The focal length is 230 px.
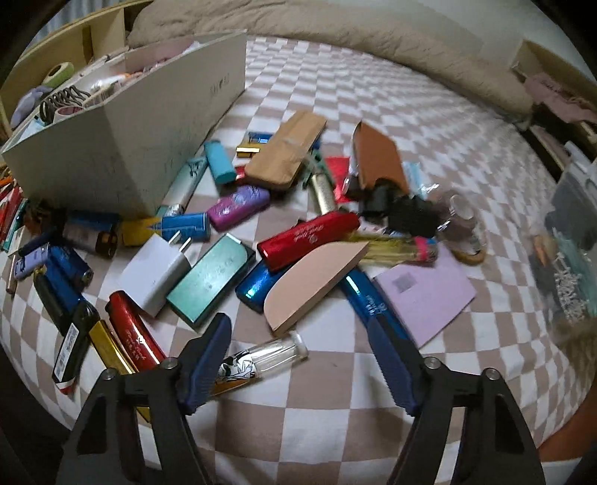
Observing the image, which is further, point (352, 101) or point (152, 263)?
point (352, 101)

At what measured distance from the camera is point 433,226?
0.18 metres

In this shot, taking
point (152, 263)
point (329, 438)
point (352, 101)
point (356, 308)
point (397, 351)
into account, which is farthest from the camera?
point (352, 101)

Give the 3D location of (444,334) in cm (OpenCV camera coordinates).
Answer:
(11.6, 6.2, 15.2)

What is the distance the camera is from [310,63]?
17.10 inches

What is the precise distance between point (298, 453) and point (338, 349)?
7.5 cm

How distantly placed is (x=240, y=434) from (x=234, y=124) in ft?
1.03

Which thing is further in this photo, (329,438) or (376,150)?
(376,150)

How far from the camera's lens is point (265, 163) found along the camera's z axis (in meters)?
0.19

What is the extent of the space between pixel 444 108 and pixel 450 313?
59.5cm

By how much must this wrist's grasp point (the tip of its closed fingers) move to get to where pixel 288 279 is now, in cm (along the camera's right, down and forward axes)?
(-0.9, -2.2, 1.8)

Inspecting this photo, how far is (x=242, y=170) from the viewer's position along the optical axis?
0.19 metres

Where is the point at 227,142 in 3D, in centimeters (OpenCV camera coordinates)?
(-8.3, -13.0, 22.9)

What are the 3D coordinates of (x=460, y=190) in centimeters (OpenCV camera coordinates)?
(22.5, -9.2, 25.7)

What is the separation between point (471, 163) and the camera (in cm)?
30.8

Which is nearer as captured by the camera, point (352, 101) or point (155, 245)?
point (155, 245)

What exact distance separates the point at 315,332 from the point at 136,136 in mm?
184

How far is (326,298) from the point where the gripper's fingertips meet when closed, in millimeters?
35

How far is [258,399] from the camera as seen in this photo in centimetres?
11.6

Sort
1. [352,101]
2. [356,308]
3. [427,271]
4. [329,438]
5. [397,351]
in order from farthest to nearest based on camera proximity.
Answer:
1. [352,101]
2. [427,271]
3. [356,308]
4. [329,438]
5. [397,351]

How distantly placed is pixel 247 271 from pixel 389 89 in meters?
0.54

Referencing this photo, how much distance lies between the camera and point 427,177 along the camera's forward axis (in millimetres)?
254

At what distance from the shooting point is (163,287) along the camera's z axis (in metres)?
0.13

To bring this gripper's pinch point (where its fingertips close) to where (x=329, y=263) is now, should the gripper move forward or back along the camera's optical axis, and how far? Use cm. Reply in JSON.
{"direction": "forward", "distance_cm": 2.1}

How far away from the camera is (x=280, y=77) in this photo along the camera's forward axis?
35.4 centimetres

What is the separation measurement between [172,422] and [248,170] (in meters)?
0.18

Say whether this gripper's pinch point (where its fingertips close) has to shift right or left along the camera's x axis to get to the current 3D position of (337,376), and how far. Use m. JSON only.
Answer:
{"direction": "right", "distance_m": 0.022}
